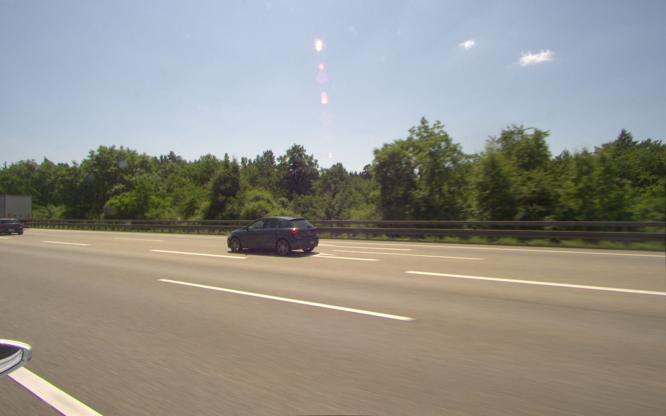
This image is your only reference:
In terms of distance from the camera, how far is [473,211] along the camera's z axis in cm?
2301

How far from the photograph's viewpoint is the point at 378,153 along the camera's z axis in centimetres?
2606

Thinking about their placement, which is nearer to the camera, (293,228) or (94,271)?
(94,271)

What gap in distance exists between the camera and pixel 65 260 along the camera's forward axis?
38.0ft

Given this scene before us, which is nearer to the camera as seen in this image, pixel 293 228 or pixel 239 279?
pixel 239 279

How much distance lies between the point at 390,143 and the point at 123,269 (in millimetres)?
24032

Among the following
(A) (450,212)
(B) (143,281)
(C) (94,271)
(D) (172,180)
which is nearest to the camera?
(B) (143,281)

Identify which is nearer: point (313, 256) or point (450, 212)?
point (313, 256)

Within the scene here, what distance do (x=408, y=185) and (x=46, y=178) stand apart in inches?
2983

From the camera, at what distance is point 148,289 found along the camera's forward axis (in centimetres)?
698

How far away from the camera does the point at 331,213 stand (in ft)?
94.6

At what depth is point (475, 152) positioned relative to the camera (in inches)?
1013

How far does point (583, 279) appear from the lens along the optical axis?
7.91 meters

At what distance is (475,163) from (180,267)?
23032 millimetres

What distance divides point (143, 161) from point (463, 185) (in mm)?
51344

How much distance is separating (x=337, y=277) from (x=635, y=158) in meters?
84.5

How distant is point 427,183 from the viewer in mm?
24079

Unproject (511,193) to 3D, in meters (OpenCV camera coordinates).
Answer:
(10.65, -1.17, 20.32)

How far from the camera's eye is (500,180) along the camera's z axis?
75.8 ft

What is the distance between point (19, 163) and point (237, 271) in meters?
92.3

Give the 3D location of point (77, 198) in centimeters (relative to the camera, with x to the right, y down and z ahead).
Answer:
(-3793, -224, 5048)

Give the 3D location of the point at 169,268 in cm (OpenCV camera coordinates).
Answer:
(-471, 149, 982)

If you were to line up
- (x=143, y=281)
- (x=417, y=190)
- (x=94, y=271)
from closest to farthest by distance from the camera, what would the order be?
(x=143, y=281) → (x=94, y=271) → (x=417, y=190)
